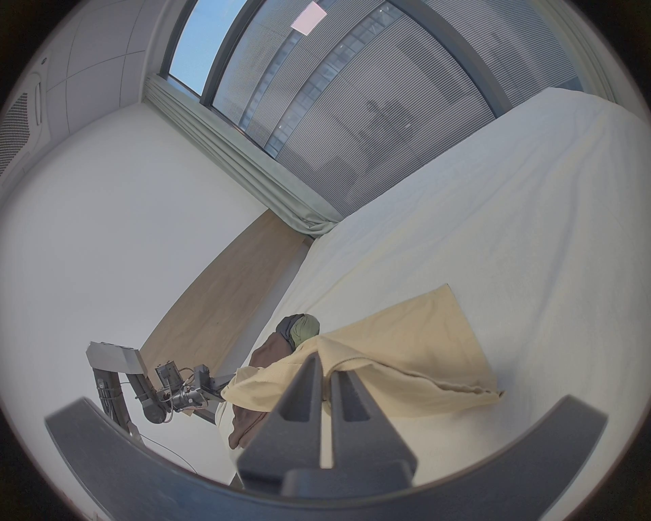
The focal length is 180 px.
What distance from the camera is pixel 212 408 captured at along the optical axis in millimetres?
654

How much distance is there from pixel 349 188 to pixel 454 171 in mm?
789

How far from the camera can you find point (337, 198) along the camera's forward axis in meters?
1.32

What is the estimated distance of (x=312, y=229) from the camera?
4.366 ft

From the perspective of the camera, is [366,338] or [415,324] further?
[366,338]

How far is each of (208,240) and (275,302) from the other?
602 mm

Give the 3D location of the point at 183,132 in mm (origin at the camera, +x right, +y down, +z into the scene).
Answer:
(-1328, -1209, 1129)

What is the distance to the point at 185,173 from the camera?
41.86 inches

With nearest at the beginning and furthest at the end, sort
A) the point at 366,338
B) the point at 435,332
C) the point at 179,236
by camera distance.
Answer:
1. the point at 435,332
2. the point at 366,338
3. the point at 179,236

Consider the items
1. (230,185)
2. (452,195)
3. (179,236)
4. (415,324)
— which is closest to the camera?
(415,324)

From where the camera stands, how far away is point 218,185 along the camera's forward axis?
3.950 feet

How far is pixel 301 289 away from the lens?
0.91 meters

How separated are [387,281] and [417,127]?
0.99 meters

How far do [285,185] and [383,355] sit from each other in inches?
47.62

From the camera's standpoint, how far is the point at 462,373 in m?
0.17

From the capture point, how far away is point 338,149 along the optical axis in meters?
1.07

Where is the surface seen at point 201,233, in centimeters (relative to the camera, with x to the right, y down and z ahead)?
(-80.6, -18.1, 100.7)

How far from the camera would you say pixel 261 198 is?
4.236 ft

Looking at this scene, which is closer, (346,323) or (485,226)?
(485,226)

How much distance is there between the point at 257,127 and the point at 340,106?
2.133 ft

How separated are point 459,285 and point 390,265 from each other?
0.22 metres

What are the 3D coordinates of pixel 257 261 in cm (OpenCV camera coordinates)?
(-45.4, -0.1, 114.0)

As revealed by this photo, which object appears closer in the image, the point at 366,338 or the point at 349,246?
the point at 366,338
